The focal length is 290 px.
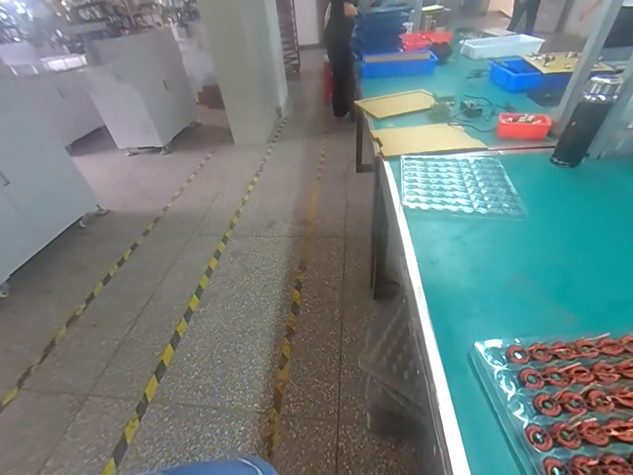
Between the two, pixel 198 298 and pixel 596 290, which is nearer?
pixel 596 290

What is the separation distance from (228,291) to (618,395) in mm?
1408

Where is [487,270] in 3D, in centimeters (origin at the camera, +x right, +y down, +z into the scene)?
(33.1, 6.5, 56.1)

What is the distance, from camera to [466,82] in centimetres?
156.2

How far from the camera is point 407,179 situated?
2.765 ft

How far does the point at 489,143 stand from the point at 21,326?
6.901 ft

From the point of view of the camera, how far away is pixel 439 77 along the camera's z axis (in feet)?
5.58

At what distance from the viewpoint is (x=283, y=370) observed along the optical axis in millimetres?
1164

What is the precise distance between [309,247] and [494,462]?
1410 mm

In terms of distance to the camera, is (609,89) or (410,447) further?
(410,447)

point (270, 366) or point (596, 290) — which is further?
point (270, 366)

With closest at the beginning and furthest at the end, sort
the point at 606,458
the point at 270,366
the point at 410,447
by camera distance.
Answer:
the point at 606,458 → the point at 410,447 → the point at 270,366

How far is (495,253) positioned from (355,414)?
30.23 inches

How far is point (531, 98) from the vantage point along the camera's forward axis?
4.100 ft

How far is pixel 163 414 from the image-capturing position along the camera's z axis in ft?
3.48

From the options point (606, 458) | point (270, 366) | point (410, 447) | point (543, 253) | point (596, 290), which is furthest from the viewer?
point (270, 366)

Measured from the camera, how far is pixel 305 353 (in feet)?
3.96

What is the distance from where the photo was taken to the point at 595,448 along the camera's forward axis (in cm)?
34.0

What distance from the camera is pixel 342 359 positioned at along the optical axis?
118.0 centimetres

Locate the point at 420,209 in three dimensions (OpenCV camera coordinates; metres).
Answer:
(0.264, -0.071, 0.733)

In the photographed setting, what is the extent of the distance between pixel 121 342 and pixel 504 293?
146.3 centimetres

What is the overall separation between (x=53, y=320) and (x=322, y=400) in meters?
1.35

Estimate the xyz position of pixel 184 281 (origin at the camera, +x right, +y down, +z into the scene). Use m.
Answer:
(-0.705, 0.235, 1.538)
